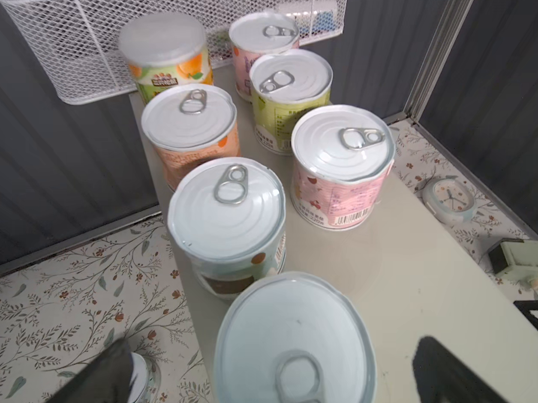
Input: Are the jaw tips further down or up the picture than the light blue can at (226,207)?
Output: down
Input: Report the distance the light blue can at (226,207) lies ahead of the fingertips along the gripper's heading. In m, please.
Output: 0.099
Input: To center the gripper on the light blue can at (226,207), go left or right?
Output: left
